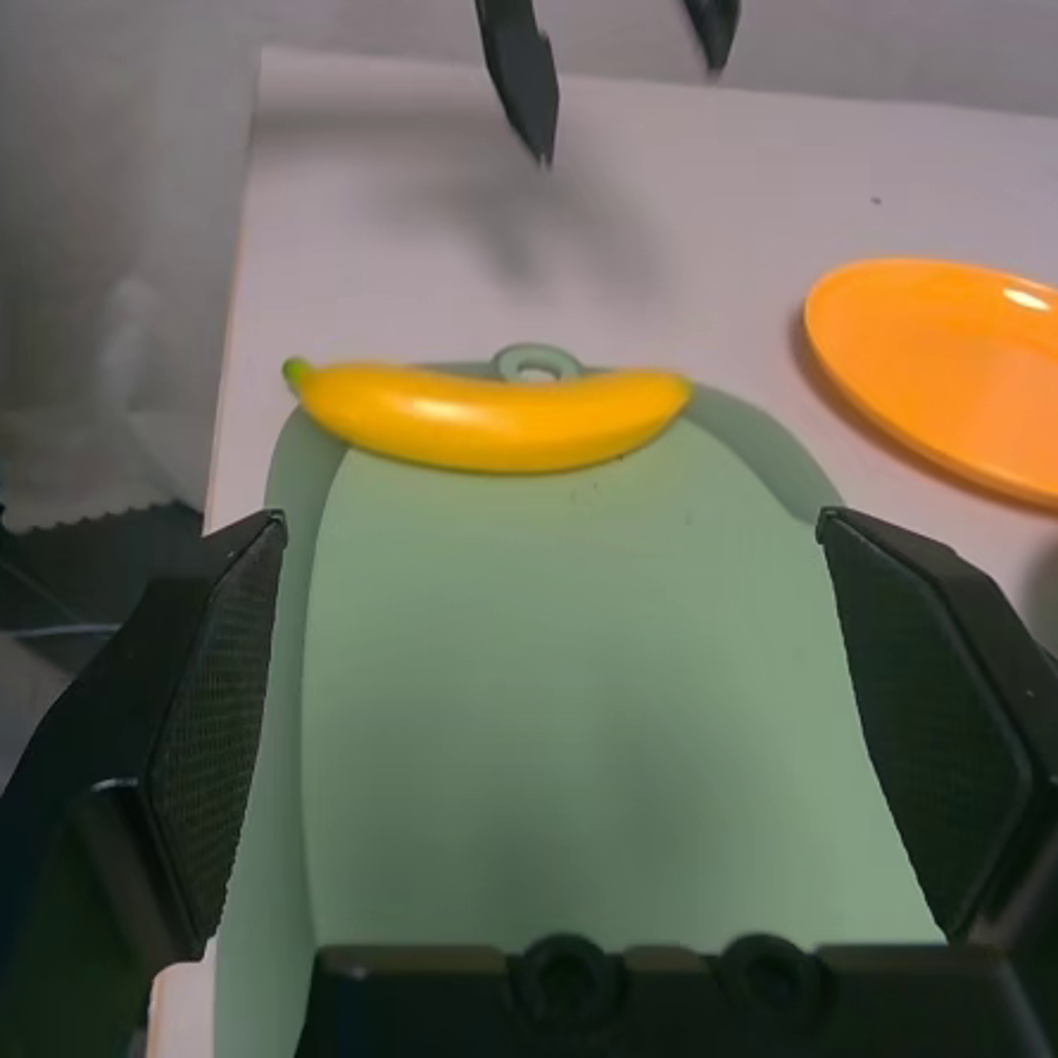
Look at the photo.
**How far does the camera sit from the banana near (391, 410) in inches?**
13

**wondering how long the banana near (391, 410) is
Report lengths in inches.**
5

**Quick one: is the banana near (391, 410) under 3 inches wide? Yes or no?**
Yes.

